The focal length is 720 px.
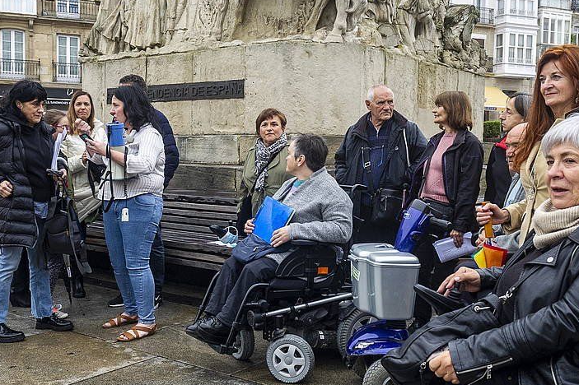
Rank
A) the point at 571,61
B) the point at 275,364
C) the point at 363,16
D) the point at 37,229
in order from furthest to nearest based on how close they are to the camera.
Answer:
1. the point at 363,16
2. the point at 37,229
3. the point at 275,364
4. the point at 571,61

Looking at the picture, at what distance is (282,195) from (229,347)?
1045mm

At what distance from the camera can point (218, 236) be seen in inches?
235

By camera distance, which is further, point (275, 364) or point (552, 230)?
point (275, 364)

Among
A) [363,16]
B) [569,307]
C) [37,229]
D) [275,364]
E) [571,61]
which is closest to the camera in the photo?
[569,307]

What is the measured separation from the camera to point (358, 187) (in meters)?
5.48

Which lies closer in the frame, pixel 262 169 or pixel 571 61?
pixel 571 61

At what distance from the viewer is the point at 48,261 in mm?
5818

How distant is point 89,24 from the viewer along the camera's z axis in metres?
38.4

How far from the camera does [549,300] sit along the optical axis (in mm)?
2324

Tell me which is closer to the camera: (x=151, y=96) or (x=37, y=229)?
(x=37, y=229)

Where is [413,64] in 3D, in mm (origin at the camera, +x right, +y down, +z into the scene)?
(1548, -1604, 9015)

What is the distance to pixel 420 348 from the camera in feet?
8.24

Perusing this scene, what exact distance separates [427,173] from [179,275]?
9.18 ft

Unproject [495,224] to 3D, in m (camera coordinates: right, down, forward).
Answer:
(1.22, 0.19, 4.26)

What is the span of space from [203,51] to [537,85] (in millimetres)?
6060

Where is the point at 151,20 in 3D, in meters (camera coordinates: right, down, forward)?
(-1.90, -2.38, 9.96)

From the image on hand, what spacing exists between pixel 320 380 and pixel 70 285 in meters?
2.82

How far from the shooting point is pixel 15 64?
123 feet

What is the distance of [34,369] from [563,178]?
3.52m

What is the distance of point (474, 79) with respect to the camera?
1097 cm

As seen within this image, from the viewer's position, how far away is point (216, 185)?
8200 mm

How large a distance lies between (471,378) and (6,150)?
4.11m
